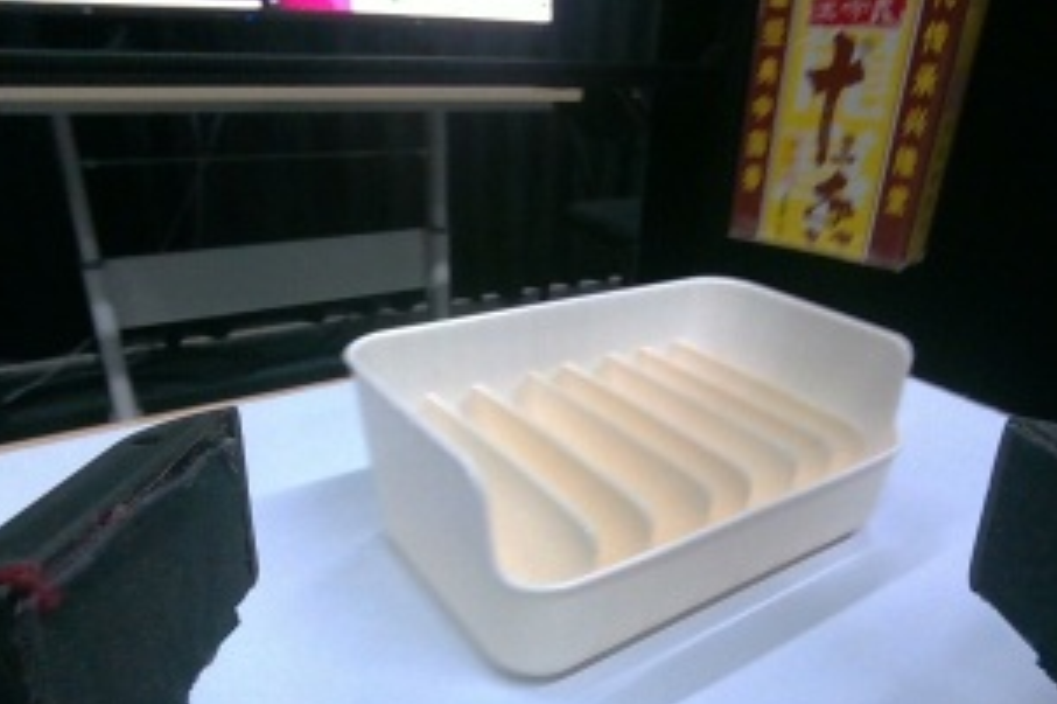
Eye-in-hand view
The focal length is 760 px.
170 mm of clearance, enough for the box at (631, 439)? Nope.
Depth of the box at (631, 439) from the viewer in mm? 316 mm.
